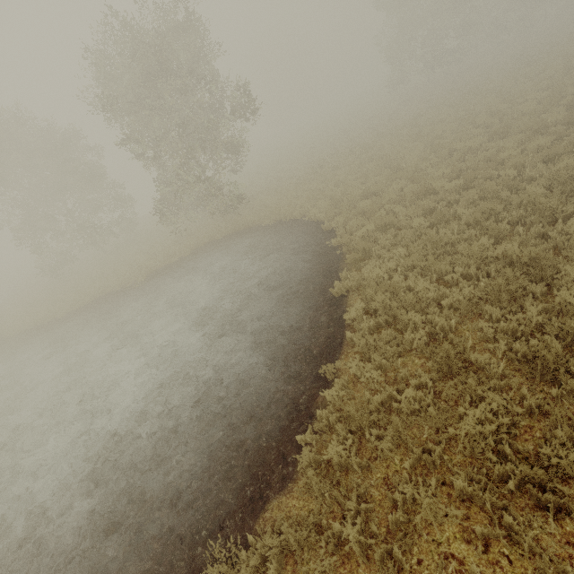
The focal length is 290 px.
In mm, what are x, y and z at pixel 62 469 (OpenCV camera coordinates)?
(-5752, 4673, 7348)

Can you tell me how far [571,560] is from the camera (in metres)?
3.08

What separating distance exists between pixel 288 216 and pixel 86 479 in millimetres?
13182

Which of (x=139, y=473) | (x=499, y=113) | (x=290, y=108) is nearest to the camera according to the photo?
(x=139, y=473)

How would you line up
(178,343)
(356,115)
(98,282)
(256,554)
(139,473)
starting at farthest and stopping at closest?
(356,115)
(98,282)
(178,343)
(139,473)
(256,554)

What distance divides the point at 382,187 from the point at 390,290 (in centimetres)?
751

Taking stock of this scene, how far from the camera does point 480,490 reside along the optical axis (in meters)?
3.71

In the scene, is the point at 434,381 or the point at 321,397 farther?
the point at 321,397

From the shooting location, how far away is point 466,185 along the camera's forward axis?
33.8 ft

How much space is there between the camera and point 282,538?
393 cm

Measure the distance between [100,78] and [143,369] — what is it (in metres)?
16.8

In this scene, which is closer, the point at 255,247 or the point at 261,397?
the point at 261,397

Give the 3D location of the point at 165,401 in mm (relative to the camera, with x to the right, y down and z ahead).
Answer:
(-3331, 3135, 7867)

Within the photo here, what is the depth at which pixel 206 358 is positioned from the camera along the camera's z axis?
8688 millimetres

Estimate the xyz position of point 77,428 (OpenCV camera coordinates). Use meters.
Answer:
(-6.19, 4.18, 8.48)

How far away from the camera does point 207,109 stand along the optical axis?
61.4 ft

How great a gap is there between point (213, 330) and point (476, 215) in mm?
8748

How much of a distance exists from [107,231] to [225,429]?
2253 cm

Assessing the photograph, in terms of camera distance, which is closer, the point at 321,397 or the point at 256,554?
the point at 256,554

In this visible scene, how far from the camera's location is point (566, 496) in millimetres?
3473

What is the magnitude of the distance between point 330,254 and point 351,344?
188 inches

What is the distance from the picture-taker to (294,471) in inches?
195
